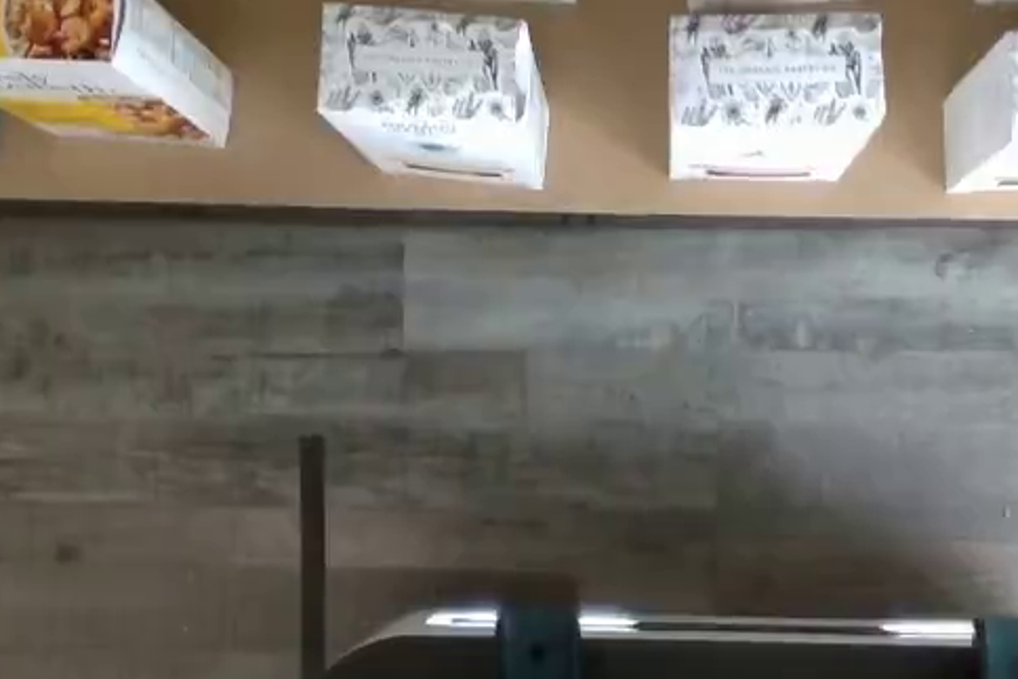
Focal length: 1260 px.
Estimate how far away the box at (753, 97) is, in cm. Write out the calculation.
True size ~ 12.1 cm
Edge pixels: (672, 97), (884, 97)
Apparent size = 884 - 672 = 212 px
Depth = focal length * true size / apparent size = 1260 * 12.1 / 212 = 71.9 cm
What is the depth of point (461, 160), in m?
0.857
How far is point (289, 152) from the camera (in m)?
0.943
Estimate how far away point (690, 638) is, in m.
0.645
